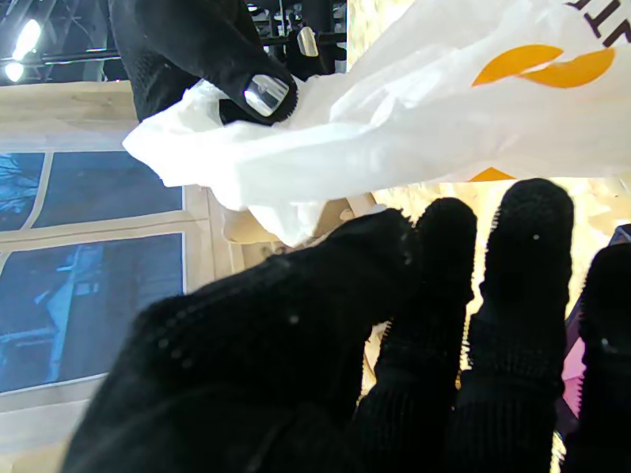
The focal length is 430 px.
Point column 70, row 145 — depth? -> approx. 35.5 in
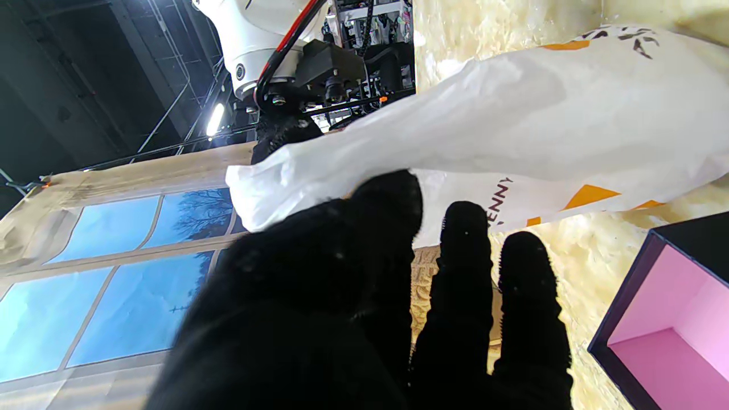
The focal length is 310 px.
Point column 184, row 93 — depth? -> approx. 162.1 in
